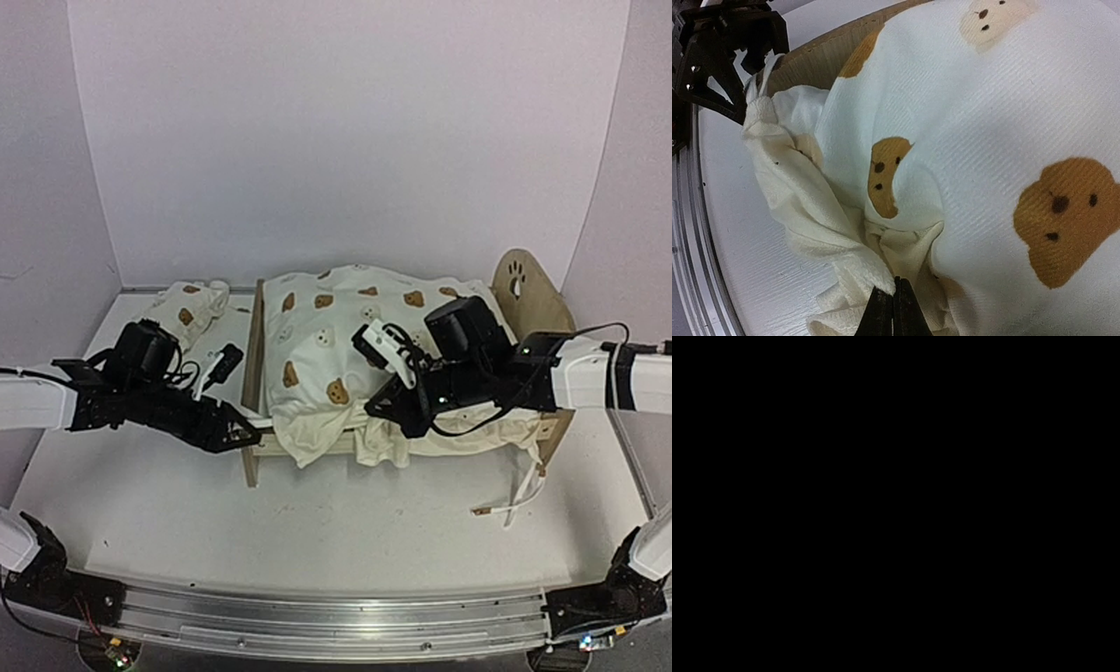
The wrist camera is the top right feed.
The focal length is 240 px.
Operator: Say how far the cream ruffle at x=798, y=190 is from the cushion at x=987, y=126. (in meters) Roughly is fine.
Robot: 0.08 m
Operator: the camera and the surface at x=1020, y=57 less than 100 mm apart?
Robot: yep
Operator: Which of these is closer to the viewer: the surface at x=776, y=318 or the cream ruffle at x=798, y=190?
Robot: the cream ruffle at x=798, y=190
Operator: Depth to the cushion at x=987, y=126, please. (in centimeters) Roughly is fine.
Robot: 7 cm
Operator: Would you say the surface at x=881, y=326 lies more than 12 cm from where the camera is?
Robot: nope
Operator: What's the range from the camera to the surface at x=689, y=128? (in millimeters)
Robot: 335 mm
